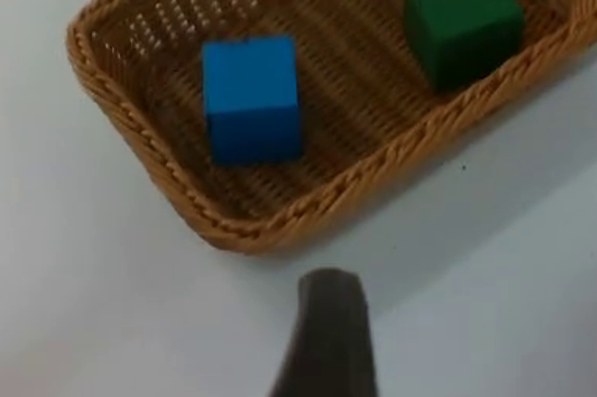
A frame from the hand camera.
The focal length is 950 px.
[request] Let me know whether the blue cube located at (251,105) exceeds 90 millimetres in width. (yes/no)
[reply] no
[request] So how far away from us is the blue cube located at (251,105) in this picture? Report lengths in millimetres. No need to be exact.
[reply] 498
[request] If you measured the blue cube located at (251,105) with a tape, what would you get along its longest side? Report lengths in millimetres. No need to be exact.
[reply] 68
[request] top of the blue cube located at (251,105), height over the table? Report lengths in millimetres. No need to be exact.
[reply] 61
